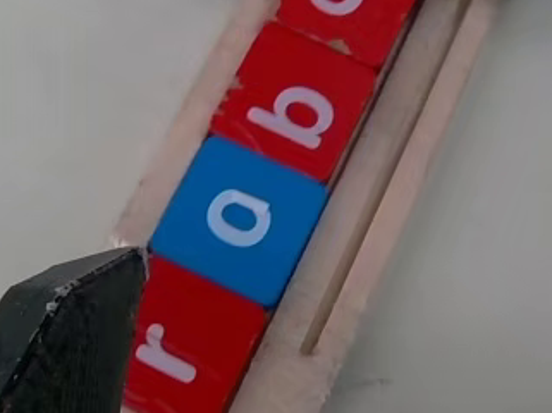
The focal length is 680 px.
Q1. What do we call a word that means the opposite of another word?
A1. A word that means the opposite of another is called an antonym.

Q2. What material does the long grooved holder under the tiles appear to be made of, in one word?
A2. Wood

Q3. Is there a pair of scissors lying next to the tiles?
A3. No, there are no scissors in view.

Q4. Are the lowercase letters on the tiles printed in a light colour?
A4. Yes, the letters are white or very pale.

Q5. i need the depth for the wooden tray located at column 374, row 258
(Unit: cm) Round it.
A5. It's 16 cm away.

